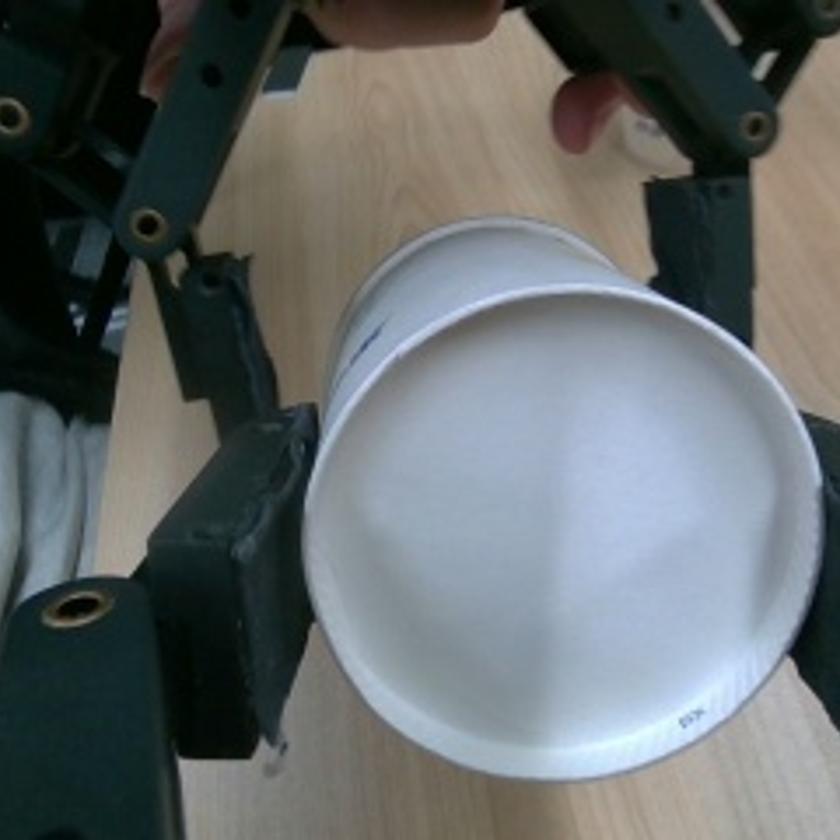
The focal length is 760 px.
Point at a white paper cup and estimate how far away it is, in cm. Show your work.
Pixel: (561, 530)
Endpoints: (321, 462), (817, 554)
Apparent span = √((817 - 321)² + (554 - 462)²) = 504 px
Actual span ≈ 5.4 cm
Distance = focal length × actual span / apparent span = 760 × 5.4 / 504 = 8.1 cm
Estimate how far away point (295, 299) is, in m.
0.314
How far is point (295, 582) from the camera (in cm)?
8.2
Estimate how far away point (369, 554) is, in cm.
8.2
